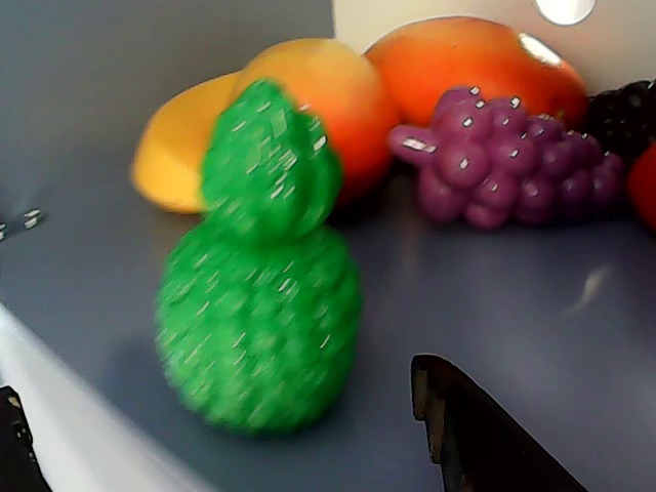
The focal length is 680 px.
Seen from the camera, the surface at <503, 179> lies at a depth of 9 inches.
